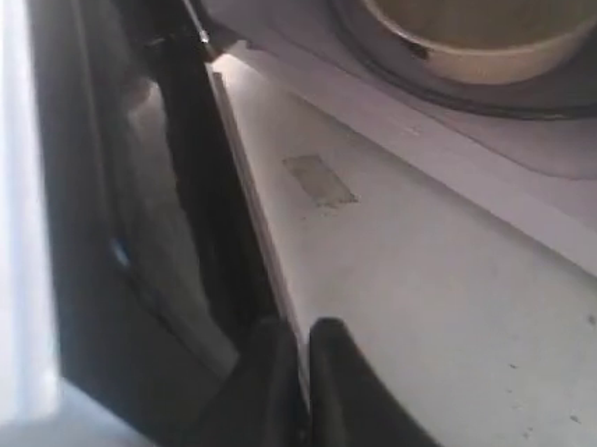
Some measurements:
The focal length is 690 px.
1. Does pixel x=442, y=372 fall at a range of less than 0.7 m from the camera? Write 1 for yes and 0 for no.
1
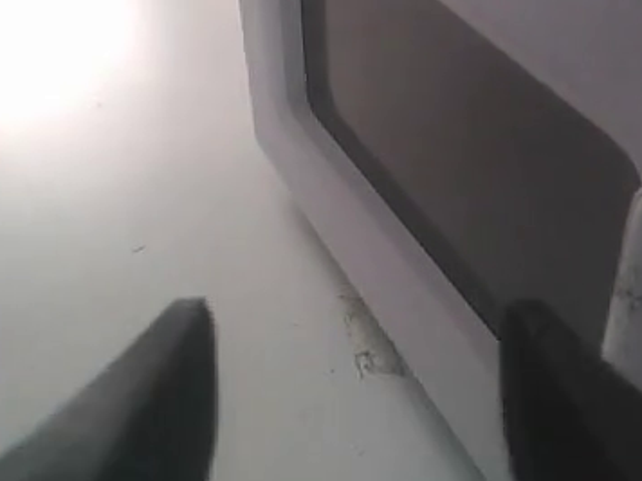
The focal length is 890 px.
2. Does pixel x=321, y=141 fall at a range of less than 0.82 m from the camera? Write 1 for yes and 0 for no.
1
